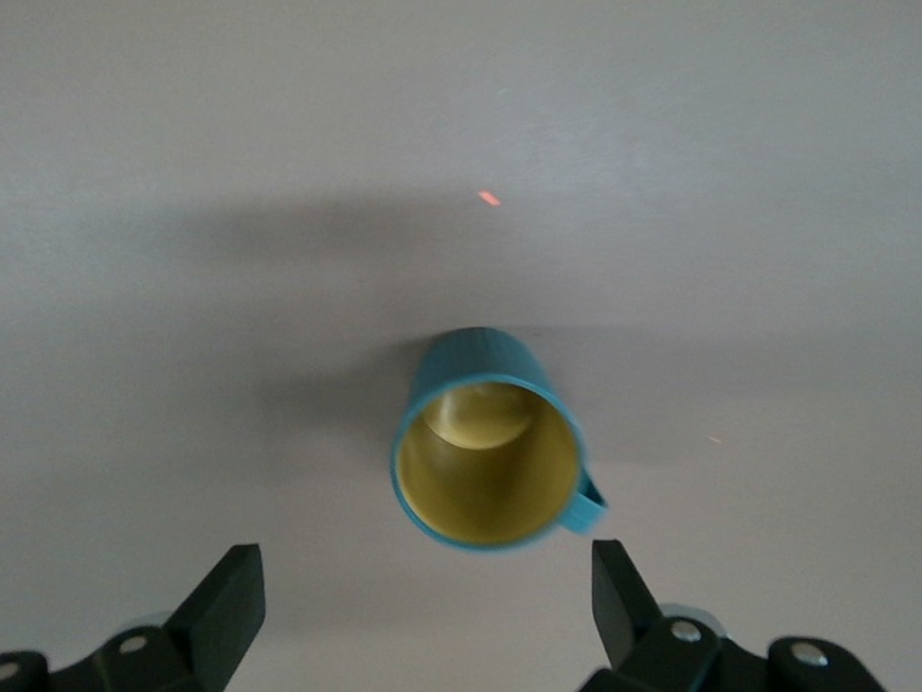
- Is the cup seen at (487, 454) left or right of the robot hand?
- Right
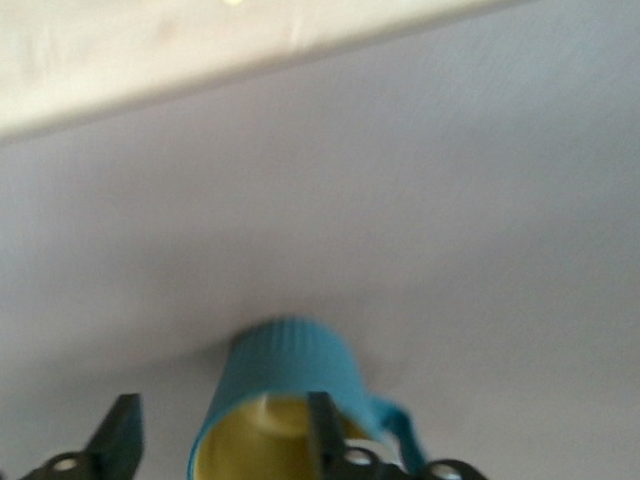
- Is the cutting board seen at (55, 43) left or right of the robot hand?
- Left
